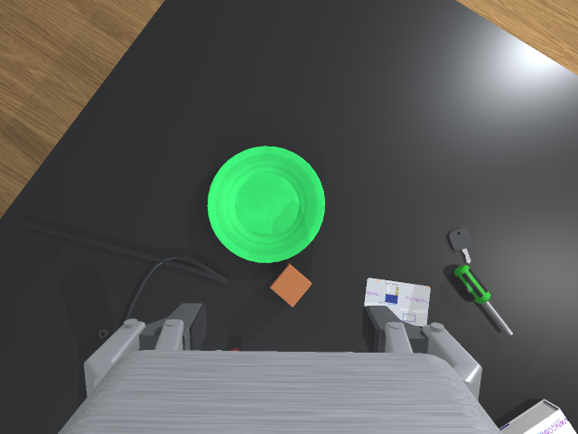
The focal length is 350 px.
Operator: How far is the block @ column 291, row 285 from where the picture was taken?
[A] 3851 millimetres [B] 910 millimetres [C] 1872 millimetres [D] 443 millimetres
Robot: [D]
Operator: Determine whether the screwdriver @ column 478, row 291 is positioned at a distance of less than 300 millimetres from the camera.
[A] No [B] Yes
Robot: [A]
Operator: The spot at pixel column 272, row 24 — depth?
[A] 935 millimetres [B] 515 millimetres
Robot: [B]
